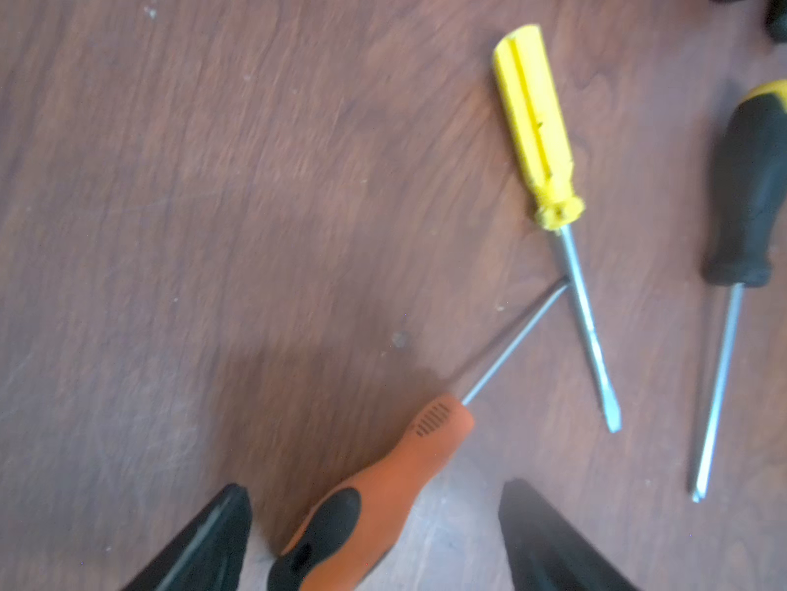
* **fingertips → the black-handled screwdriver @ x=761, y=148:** 214 millimetres
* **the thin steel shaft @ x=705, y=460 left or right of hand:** right
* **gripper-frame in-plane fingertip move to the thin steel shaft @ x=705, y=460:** 166 millimetres right, then 55 millimetres down
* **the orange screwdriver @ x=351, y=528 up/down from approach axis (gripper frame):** 14 millimetres down
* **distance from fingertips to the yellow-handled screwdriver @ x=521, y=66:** 143 millimetres
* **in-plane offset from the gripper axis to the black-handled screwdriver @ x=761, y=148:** 172 millimetres right, then 79 millimetres up
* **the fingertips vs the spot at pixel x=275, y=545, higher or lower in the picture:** higher
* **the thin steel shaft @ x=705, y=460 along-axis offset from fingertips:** 53 millimetres
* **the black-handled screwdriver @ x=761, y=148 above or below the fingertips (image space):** above
